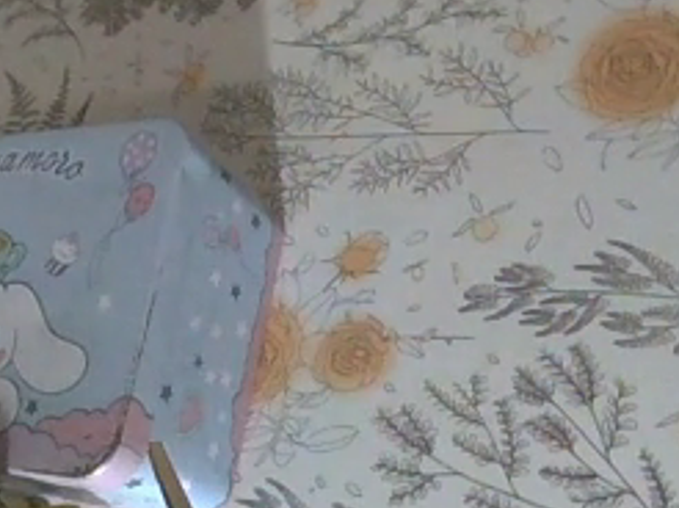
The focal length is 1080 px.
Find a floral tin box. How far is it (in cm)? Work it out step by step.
Position in the image: (81, 271)
Opposite edges: (4, 472), (78, 127)
Span in pixels = √((78 - 4)² + (472 - 127)²) = 353 px
Real span ≈ 12.2 cm
Distance from the camera = focal length × real span / span in pixels = 1080 × 12.2 / 353 = 37.3 cm
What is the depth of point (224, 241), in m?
0.39
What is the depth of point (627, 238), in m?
0.35
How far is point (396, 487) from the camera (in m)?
0.36
